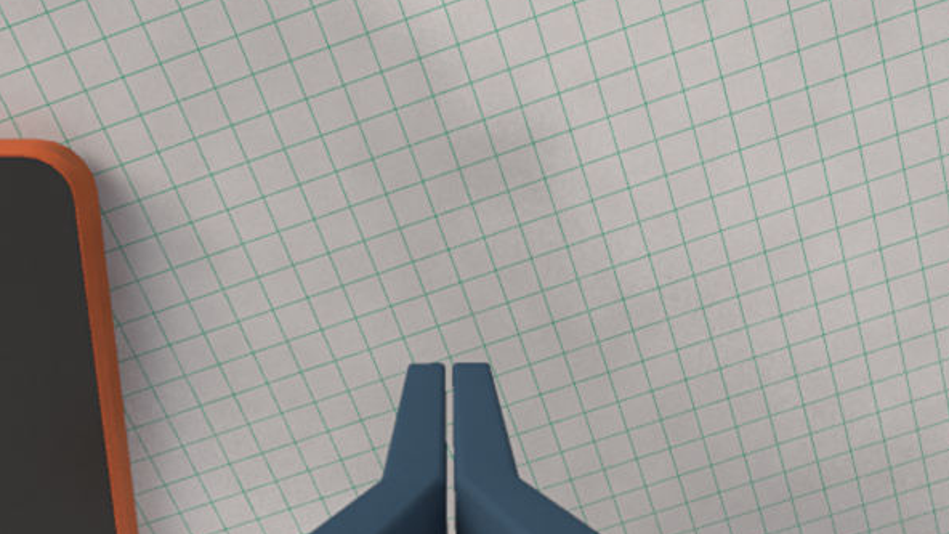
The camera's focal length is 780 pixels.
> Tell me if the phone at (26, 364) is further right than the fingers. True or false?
False.
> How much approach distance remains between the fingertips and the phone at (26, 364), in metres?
Approximately 0.044 m.
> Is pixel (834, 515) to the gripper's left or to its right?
Right, as far as I can tell.
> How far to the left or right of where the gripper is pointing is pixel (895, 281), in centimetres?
My estimate is 9.9 cm to the right.
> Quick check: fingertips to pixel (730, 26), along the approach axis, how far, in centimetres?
5.7 cm forward.
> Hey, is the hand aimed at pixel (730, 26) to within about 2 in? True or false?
False.
